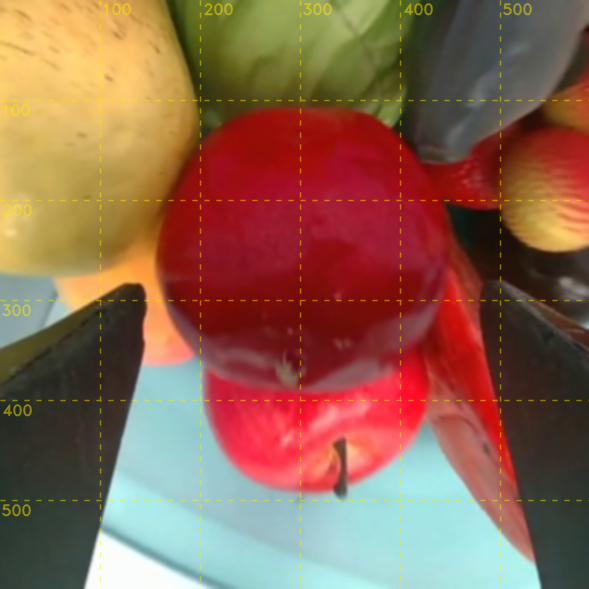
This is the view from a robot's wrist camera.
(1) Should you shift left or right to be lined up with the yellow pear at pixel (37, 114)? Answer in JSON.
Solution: {"estimate": "left"}
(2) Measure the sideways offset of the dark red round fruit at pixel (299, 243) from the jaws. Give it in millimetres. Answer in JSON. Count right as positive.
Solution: {"right_mm": -2}
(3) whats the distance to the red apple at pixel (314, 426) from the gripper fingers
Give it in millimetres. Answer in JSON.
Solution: {"estimate_mm": 59}
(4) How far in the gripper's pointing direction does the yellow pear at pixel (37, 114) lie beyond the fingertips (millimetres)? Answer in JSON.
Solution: {"estimate_mm": 11}
